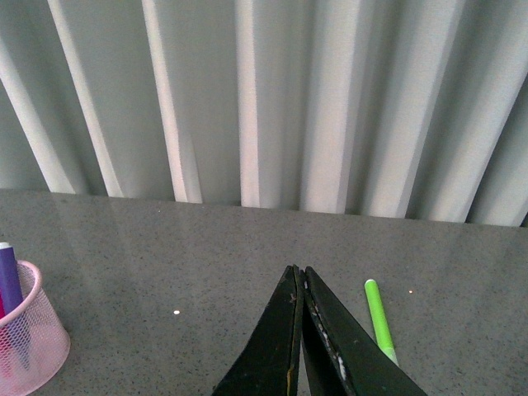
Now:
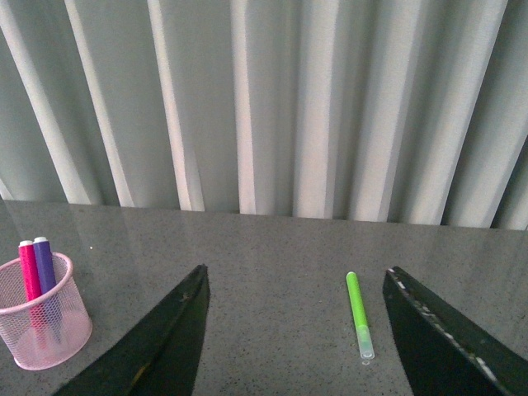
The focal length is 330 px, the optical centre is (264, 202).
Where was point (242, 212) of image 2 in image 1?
[244, 204]
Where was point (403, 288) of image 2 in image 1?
on the gripper
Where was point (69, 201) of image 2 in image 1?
[51, 190]
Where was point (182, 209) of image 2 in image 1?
[177, 200]
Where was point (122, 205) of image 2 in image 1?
[110, 194]
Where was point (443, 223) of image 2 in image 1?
[468, 221]
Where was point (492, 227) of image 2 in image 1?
[523, 225]
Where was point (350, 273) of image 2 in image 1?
[369, 280]
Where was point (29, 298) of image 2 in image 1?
out of view
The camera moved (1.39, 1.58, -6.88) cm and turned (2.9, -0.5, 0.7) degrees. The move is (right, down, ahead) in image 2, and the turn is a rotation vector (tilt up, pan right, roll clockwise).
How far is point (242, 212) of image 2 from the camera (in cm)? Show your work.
Same point in image 1: (244, 204)
Lens distortion: small
Corrected for the turn = (244, 204) rotated by (-2.9, 0.5, -0.7) degrees = (247, 221)
Disparity in y = 221 − 212 = 9 px, too small to triangulate
Depth by eye ≈ 67.0 cm
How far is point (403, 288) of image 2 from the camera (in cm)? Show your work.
Same point in image 1: it moves with the camera, so can't triangulate
Depth by eye ≈ 8.7 cm
